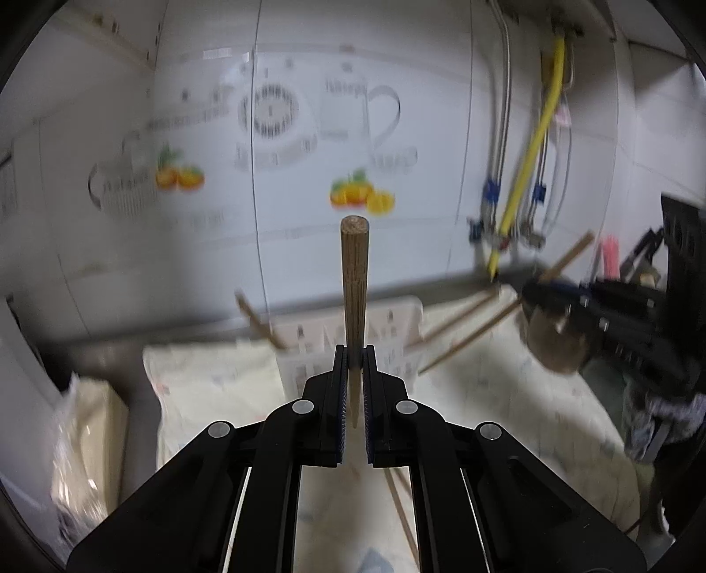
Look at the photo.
How much distance separates the camera from the point at x=319, y=238, in centimetres?
37.3

Straight-line distance, the point at x=319, y=238 to the point at x=280, y=476, in centimetres?
34.3

The point at x=354, y=198 vs the point at x=280, y=476: is the first one nearer the camera? Write 1 for yes and 0 for no.
0

How far does the point at x=395, y=237 lie from the point of view of this shot, in centimetres?
42.2

